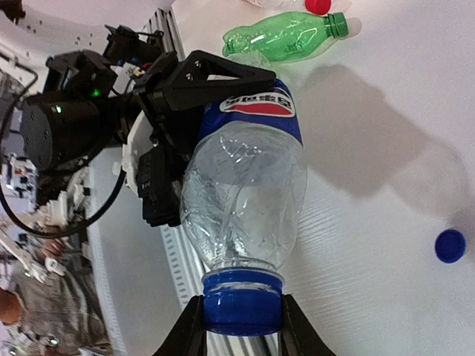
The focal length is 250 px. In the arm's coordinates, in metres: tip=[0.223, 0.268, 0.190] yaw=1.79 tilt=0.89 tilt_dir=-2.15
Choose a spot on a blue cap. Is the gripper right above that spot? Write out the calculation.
Blue cap: at (243, 298)
Spot straight below the gripper: (241, 307)
Error right in the picture ≈ 0.010 m
Error up in the picture ≈ 0.008 m
Picture right, in the arm's axes = (cos(yaw), sin(yaw)) = (cos(1.79), sin(1.79)) = (-0.217, 0.976)
Picture up, in the arm's axes = (-sin(yaw), cos(yaw)) = (-0.976, -0.217)
Move = error right * picture right + error up * picture up = 0.010 * (-0.217, 0.976) + 0.008 * (-0.976, -0.217) = (-0.010, 0.008) m
Target = tip + move = (0.223, 0.268) + (-0.010, 0.008) = (0.213, 0.276) m
Distance to move = sqrt((-0.010)^2 + 0.008^2) = 0.013 m
Lined up (within 0.02 m)? 0.013 < 0.02, so yes
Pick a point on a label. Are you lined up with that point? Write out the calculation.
Label: at (271, 107)
Spot straight below the gripper: (241, 307)
Error right in the picture ≈ -0.010 m (measured in the arm's xy plane; from this camera angle, the point appears right of the landing spot)
Error up in the picture ≈ 0.102 m
Picture right, in the arm's axes = (cos(yaw), sin(yaw)) = (cos(1.79), sin(1.79)) = (-0.217, 0.976)
Picture up, in the arm's axes = (-sin(yaw), cos(yaw)) = (-0.976, -0.217)
Move = error right * picture right + error up * picture up = -0.010 * (-0.217, 0.976) + 0.102 * (-0.976, -0.217) = (-0.097, -0.032) m
Target = tip + move = (0.223, 0.268) + (-0.097, -0.032) = (0.126, 0.236) m
Distance to move = sqrt((-0.097)^2 + (-0.032)^2) = 0.102 m
Lined up (within 0.02 m)? 0.102 >= 0.02, so no
